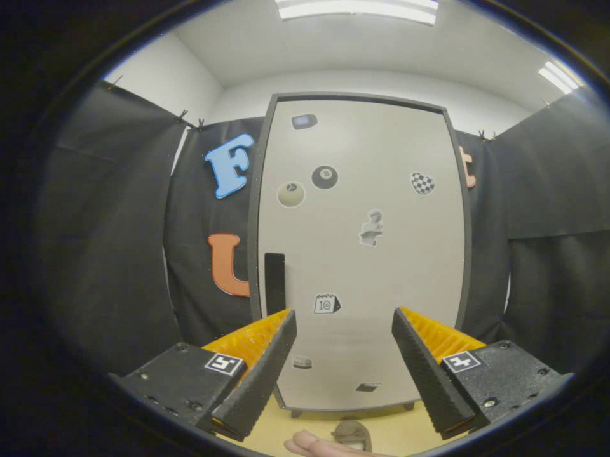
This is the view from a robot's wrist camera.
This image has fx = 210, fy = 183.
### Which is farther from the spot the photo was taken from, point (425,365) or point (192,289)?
Point (192,289) lies farther out.

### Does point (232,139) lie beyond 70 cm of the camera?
yes

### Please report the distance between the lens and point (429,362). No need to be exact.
I'd say 6 cm.

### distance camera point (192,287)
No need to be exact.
Maybe 89 cm.

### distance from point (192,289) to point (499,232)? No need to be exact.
It comes to 161 cm.

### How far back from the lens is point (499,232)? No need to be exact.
It's about 68 cm away.

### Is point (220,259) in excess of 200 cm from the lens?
no

